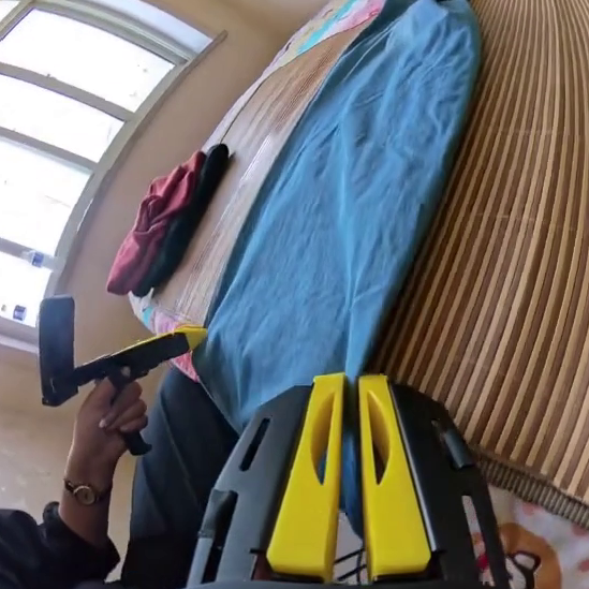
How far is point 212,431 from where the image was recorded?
381 mm

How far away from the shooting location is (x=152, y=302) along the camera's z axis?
73.5cm

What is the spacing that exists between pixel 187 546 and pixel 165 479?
0.10 m

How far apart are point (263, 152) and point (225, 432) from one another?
49.6cm

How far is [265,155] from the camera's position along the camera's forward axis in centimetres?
55.5

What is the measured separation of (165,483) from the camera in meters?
0.34

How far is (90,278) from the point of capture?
4.822 ft

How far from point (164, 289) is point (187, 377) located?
30.6 centimetres

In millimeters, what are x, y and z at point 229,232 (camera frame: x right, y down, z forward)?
(-108, -104, 503)

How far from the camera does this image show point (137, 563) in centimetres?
25.3

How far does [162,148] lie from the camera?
60.54 inches

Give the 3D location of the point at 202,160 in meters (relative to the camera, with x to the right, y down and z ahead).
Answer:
(-0.240, -0.352, 0.756)

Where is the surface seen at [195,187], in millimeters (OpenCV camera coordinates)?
(-241, -268, 726)

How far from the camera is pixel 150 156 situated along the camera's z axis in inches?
59.71

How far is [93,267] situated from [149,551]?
1.56 m

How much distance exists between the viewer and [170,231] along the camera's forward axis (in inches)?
26.39
